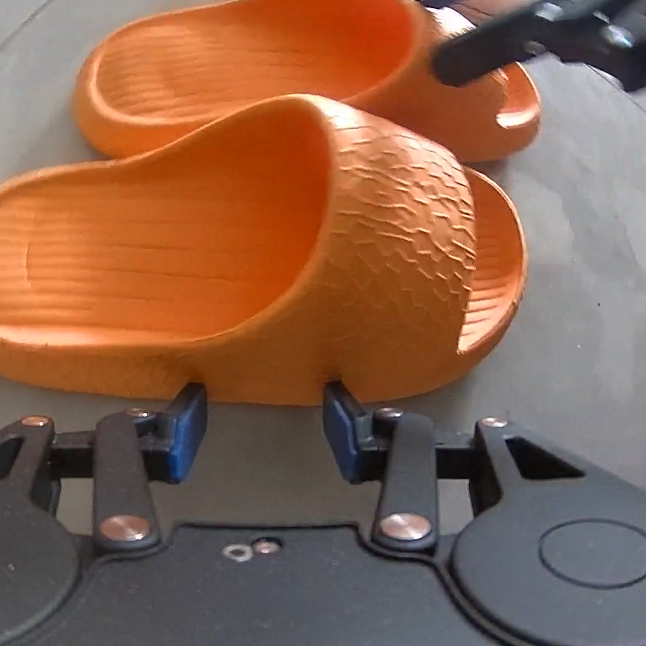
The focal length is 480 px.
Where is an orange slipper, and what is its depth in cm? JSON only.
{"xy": [327, 264], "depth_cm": 11.0}
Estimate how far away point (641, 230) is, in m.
0.223
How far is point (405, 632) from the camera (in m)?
0.042
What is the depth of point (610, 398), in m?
0.186
